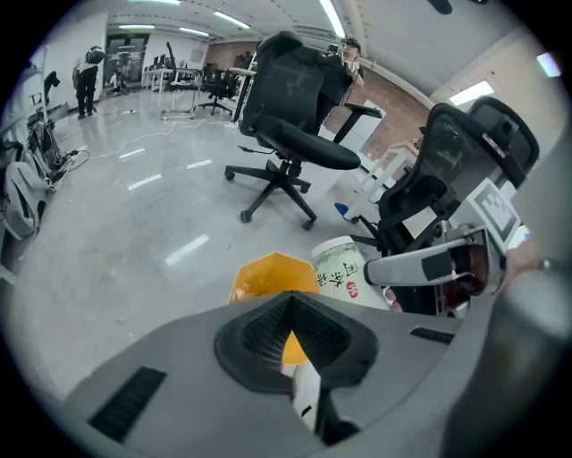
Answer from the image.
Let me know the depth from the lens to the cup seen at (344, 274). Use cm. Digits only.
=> 11.7
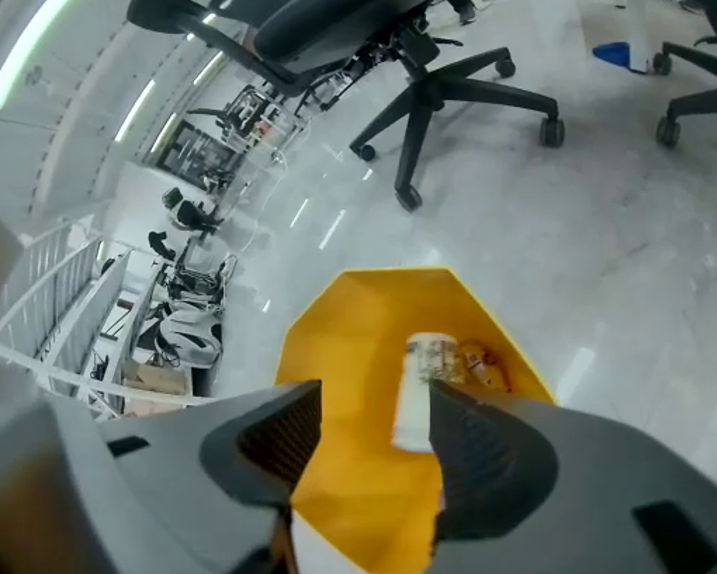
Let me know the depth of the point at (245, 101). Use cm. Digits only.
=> 140.2
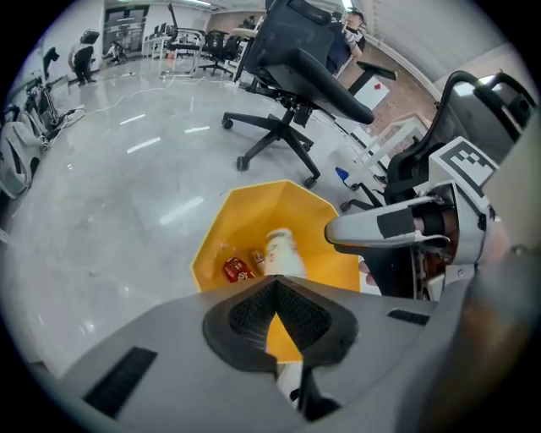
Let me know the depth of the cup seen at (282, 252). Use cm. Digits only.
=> 20.3
